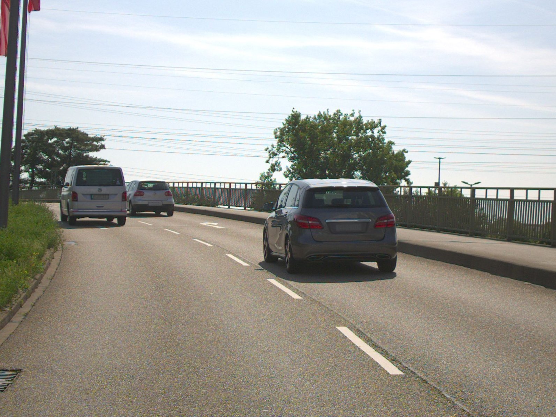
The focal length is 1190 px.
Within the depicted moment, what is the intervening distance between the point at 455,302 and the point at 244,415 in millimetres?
7506

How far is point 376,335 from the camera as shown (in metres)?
12.1

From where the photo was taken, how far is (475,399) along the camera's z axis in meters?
8.56

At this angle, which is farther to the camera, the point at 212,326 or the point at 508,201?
the point at 508,201

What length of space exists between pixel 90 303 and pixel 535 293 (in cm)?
602

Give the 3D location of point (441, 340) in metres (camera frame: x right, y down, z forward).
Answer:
(1.58, 1.27, 11.55)

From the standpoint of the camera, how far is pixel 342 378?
9.48 meters

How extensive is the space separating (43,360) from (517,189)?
61.1ft

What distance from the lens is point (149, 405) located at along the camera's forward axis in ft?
27.5

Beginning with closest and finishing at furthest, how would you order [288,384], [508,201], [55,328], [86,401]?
[86,401], [288,384], [55,328], [508,201]

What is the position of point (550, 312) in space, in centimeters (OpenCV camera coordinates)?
(317, 120, 1391)

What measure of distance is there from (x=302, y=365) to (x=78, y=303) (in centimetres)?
579

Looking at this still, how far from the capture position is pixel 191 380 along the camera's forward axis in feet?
30.8

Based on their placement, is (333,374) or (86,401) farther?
(333,374)

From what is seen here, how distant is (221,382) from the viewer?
9348 mm

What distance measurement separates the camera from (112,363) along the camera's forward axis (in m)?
10.3

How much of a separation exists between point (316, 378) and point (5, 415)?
253 centimetres

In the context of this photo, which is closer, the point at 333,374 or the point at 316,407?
the point at 316,407

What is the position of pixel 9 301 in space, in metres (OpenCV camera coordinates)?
(-2.91, 1.00, 12.85)

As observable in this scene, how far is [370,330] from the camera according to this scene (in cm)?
1216

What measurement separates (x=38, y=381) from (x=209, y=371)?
1393 mm

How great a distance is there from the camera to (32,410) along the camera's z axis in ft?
26.7

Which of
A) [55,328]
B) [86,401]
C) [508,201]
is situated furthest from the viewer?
[508,201]
